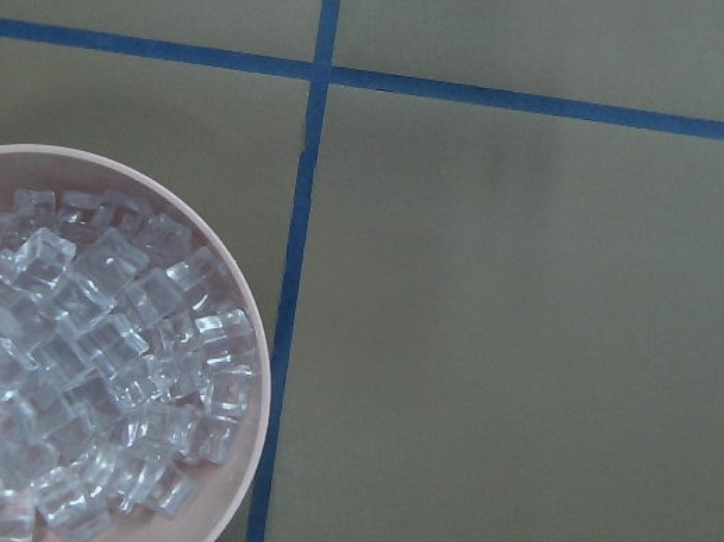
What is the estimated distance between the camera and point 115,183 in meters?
0.29

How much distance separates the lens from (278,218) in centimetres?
36.3

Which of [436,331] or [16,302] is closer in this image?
[16,302]

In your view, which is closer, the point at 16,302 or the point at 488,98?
the point at 16,302

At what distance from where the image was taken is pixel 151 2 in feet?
1.17

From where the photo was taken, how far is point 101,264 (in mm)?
302

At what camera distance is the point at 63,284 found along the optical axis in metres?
0.30

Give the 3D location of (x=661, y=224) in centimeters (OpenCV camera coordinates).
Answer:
(17.1, -2.7, 37.3)

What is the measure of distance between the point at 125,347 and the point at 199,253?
2.22 inches

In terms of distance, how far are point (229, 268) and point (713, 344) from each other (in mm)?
282

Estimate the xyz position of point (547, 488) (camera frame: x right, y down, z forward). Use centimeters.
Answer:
(10.6, 12.4, 37.6)

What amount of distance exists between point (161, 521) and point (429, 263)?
194 mm

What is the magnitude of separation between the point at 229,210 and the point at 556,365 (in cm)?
20.6

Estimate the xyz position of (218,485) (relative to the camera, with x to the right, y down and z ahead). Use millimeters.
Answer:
(-68, 102, 309)

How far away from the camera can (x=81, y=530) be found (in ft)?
1.03

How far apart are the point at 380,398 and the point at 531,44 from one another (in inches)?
8.61

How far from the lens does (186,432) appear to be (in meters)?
0.31

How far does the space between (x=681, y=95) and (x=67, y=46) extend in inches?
13.68

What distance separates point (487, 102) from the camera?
36.6 centimetres

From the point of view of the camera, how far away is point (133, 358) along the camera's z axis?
0.31m
